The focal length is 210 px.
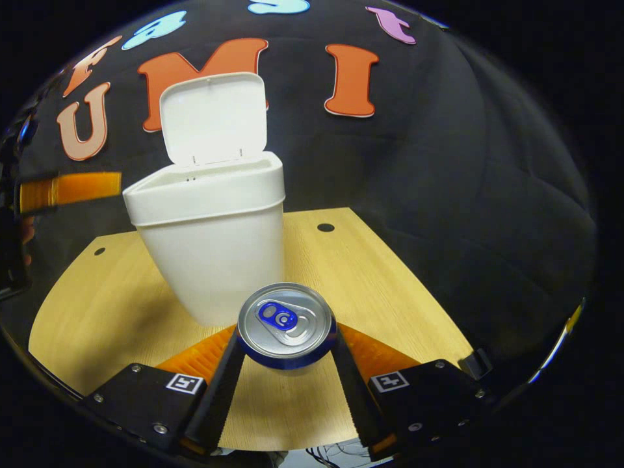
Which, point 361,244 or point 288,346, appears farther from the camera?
point 361,244

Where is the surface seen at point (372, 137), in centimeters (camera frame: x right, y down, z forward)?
(19.2, -32.7, 54.8)

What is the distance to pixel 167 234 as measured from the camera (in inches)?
7.38

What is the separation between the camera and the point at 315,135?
0.512 metres

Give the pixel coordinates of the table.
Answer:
(88, 305)

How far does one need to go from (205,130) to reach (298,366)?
380 millimetres

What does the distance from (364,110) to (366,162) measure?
190 millimetres

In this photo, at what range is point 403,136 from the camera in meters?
0.558

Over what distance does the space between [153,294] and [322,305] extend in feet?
1.367

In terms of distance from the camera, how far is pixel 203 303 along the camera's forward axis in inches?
10.40

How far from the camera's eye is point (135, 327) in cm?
25.1

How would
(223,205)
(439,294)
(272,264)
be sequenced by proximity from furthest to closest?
(439,294) > (272,264) > (223,205)

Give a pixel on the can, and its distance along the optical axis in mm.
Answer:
(286, 325), 114 mm

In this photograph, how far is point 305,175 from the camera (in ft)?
1.972

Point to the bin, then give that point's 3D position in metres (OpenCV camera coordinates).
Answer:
(211, 240), at (-0.110, 0.008, 0.209)

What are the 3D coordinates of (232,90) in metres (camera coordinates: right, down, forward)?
(-0.118, -0.271, 0.244)

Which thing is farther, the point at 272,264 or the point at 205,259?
the point at 272,264

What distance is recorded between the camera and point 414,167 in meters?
0.590

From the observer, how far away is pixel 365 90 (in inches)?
16.96

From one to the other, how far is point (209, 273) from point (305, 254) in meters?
0.283
